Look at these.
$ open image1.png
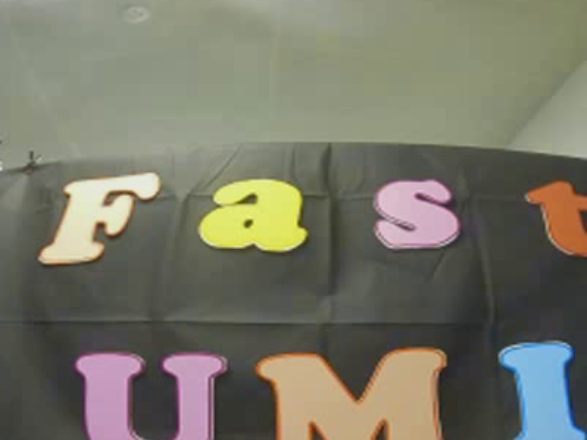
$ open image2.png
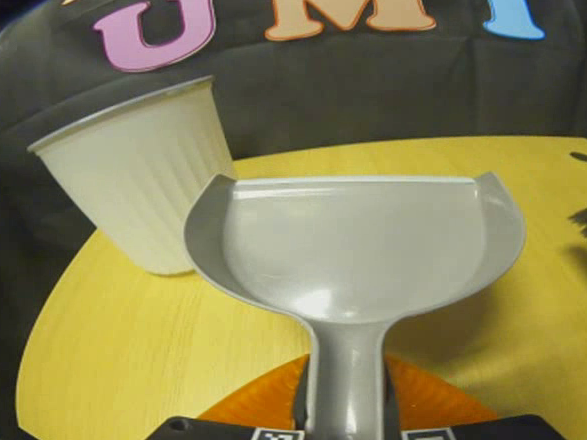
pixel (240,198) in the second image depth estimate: 0.21 meters
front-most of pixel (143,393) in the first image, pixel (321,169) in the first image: pixel (143,393) in the first image
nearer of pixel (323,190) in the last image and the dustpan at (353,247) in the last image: the dustpan at (353,247) in the last image
